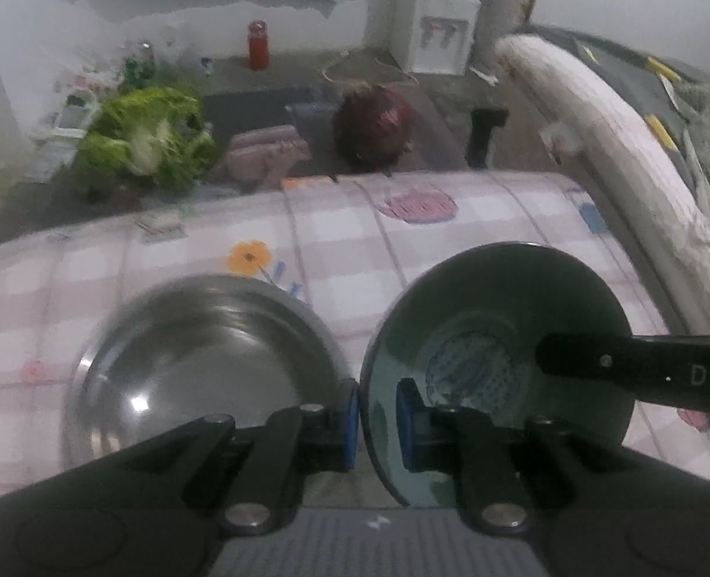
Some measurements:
Depth comparison between the surface at (661, 14) and the surface at (372, 316): which is farther? Answer: the surface at (661, 14)
Tell me the distance from the viewpoint to the surface at (633, 44). Answer: around 167.9 cm
Let me know the depth of the surface at (359, 331). Answer: around 30.7 cm
depth from camera for the surface at (308, 350) Answer: around 25.2 cm
If you measured from the camera, how much farther would the surface at (551, 154) be than the surface at (247, 301)? Answer: around 23.2 cm
